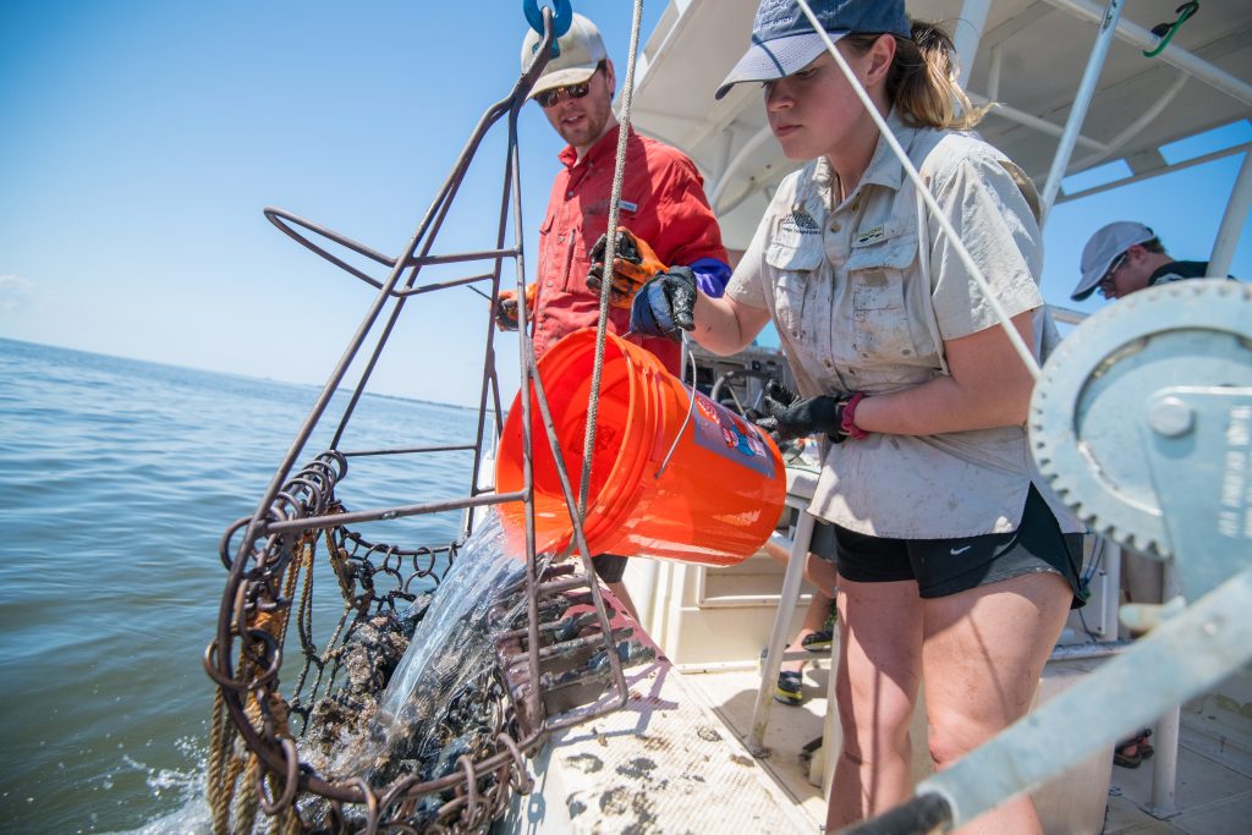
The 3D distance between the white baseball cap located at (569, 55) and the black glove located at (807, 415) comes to 826mm.
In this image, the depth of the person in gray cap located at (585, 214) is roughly 1343mm.
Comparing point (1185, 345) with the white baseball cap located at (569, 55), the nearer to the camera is point (1185, 345).
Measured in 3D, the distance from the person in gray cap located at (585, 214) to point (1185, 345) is 1080mm.
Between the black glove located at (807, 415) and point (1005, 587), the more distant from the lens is the black glove located at (807, 415).
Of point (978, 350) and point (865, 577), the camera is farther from point (865, 577).
